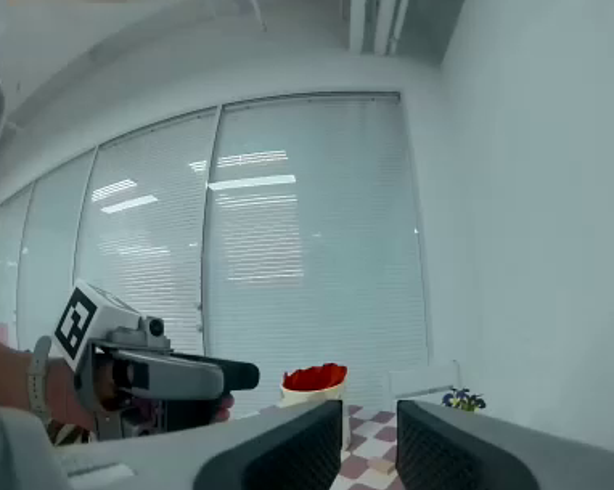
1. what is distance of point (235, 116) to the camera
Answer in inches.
Approx. 58 in.
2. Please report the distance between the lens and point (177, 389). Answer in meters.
Approx. 0.15 m.
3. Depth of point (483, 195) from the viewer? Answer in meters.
Approx. 0.94 m.
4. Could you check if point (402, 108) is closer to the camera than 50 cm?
No.
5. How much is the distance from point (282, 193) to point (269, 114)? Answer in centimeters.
Approx. 54 cm.
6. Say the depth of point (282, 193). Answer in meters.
Approx. 1.26 m.
